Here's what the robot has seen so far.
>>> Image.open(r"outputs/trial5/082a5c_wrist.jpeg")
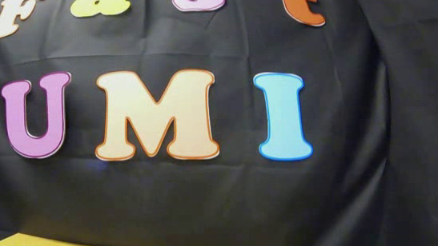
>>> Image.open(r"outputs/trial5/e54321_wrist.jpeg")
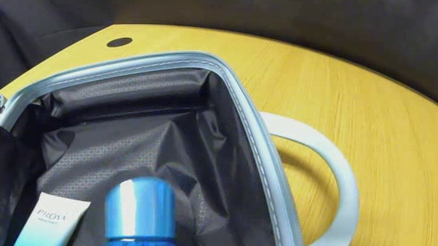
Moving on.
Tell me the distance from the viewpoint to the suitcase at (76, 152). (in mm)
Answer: 222 millimetres.
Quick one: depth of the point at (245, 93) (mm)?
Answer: 206 millimetres.
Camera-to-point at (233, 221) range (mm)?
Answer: 161 millimetres.
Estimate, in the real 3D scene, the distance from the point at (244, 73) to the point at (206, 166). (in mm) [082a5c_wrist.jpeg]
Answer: 373 millimetres.
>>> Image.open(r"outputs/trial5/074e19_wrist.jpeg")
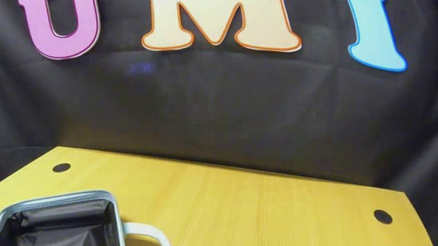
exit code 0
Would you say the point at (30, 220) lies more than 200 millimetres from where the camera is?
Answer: Yep.
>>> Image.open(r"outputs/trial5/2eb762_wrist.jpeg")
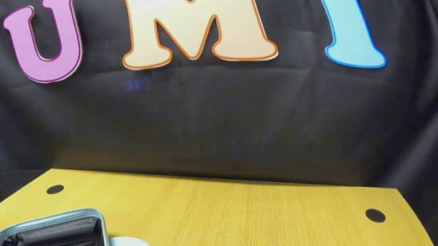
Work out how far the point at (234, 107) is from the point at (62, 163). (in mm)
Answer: 553 millimetres.
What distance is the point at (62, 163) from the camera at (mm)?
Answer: 677 millimetres.
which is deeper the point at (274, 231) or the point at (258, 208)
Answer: The point at (258, 208).
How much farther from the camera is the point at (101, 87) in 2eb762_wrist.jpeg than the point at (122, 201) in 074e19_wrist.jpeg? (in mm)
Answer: 123 millimetres.
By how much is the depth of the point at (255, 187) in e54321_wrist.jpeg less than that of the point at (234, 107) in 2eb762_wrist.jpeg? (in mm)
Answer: 474 millimetres.
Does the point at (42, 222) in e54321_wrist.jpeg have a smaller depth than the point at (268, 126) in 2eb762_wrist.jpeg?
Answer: Yep.
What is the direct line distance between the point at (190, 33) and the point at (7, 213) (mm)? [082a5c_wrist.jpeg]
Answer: 1008 millimetres.
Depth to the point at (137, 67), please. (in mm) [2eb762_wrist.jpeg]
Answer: 609 millimetres.
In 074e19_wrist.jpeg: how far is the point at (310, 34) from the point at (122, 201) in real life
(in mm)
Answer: 630 millimetres.
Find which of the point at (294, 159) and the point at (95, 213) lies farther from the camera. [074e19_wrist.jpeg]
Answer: The point at (294, 159).
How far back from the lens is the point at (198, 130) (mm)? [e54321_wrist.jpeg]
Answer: 247 millimetres.
